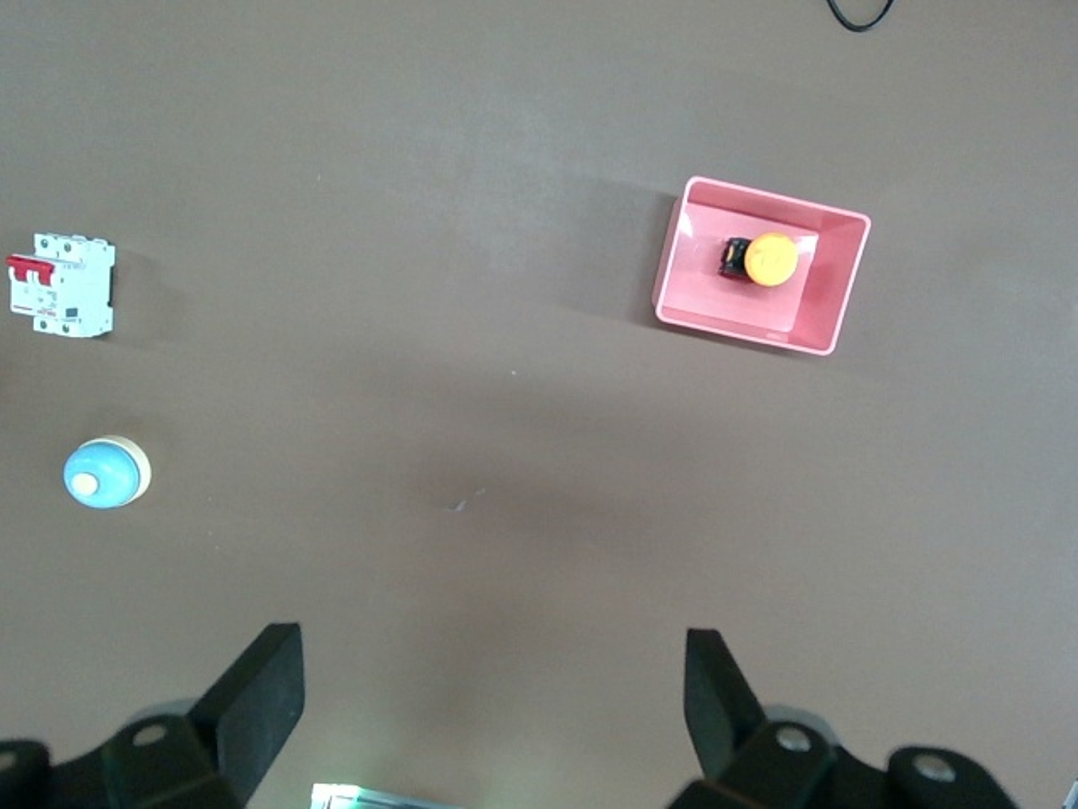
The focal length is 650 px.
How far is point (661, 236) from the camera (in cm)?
55.7
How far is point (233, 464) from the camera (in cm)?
59.4
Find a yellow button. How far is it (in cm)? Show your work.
Position in the image: (772, 251)
Edges: (771, 233), (771, 285)
Size in pixels = 285 - 233 = 52 px
Physical size ~ 3.7 cm
Distance = focal length * physical size / size in pixels = 650 * 3.7 / 52 = 46.2 cm
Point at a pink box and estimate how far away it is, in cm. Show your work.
Position in the image: (795, 316)
Edges: (743, 337), (776, 194)
Size in pixels = sqrt((776 - 743)**2 + (337 - 194)**2) = 147 px
Physical size ~ 11.8 cm
Distance = focal length * physical size / size in pixels = 650 * 11.8 / 147 = 52.2 cm
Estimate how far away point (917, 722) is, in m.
0.67
